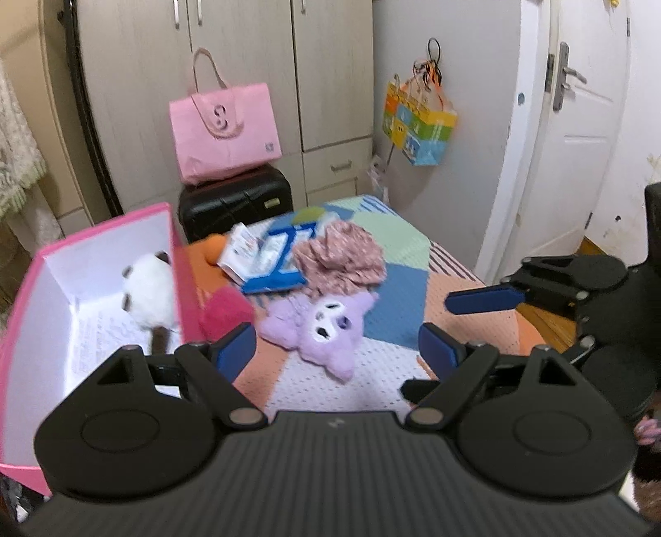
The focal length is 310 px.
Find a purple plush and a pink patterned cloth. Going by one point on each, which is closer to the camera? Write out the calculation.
Purple plush: pixel (324, 331), depth: about 28.1 cm
Pink patterned cloth: pixel (343, 262), depth: about 33.5 cm
Comparison: 28.1 < 33.5
Answer: purple plush
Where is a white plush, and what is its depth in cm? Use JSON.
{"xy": [148, 278], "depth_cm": 29.4}
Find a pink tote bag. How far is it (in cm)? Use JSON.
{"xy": [226, 133], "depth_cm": 84.7}
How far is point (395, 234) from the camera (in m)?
0.455
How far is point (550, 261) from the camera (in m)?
0.180
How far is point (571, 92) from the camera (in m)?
0.669
